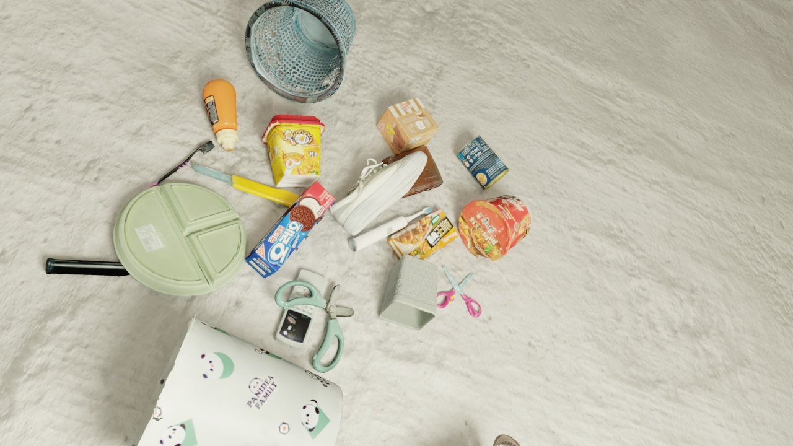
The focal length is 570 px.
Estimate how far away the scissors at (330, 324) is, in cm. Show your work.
Edge pixels: (288, 281), (336, 365)
Real size parallel to the image plane ≈ 17.5 cm
Size in the image = √((336 − 288)² + (365 − 281)²) = 97 px
Distance from the camera = focal length × real size ÷ size in the image = 570 × 17.5 ÷ 97 = 102.8 cm
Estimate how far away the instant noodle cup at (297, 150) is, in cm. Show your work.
Edge pixels: (292, 114), (292, 187)
Real size parallel to the image plane ≈ 14.7 cm
Size in the image = 187 − 114 = 73 px
Distance from the camera = focal length × real size ÷ size in the image = 570 × 14.7 ÷ 73 = 114.8 cm
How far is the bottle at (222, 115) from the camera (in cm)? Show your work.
Edge pixels: (221, 79), (224, 150)
Real size parallel to the image plane ≈ 14.3 cm
Size in the image = √((224 − 221)² + (150 − 79)²) = 71 px
Distance from the camera = focal length × real size ÷ size in the image = 570 × 14.3 ÷ 71 = 114.8 cm
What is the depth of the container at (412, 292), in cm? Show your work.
Edge pixels: (423, 260), (403, 326)
Real size parallel to the image plane ≈ 13.6 cm
Size in the image = √((423 − 403)² + (326 − 260)²) = 69 px
Distance from the camera = focal length × real size ÷ size in the image = 570 × 13.6 ÷ 69 = 112.3 cm
